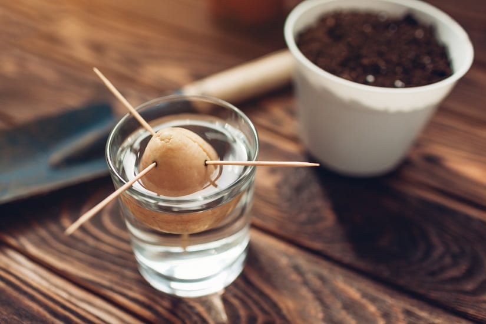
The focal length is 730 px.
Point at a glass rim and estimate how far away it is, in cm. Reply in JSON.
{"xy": [181, 198], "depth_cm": 36.1}
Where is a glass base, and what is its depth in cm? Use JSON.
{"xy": [194, 284], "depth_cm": 39.6}
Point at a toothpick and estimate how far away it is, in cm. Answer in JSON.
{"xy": [263, 163], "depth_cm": 34.7}
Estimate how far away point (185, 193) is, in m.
0.363
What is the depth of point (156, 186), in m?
0.362
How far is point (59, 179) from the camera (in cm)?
44.1
